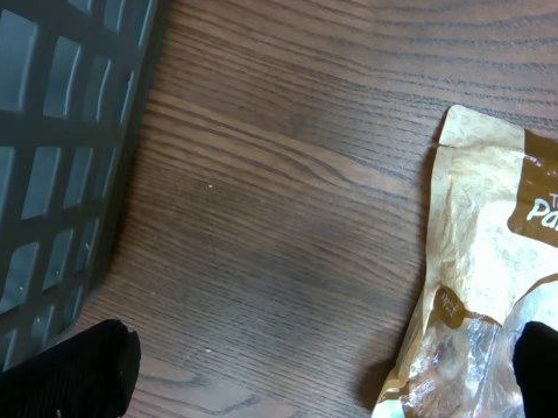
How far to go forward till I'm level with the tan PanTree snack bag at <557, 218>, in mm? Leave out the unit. 100
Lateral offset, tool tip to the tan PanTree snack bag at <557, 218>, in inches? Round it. right by 5
